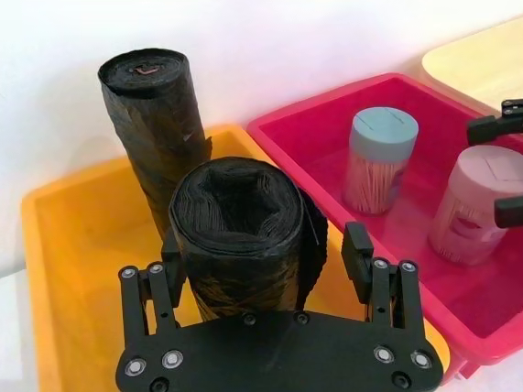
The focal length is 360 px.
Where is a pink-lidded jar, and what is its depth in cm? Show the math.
Pixel: (489, 173)
Endpoints: (441, 253), (512, 150)
Size in the image = √((512 - 441)² + (253 - 150)²) = 125 px
Physical size ≈ 9.0 cm
Distance = focal length × physical size / size in the image = 360 × 9.0 / 125 = 25.9 cm
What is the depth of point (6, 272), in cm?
29.5
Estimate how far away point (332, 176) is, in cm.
36.3
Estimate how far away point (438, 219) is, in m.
0.279
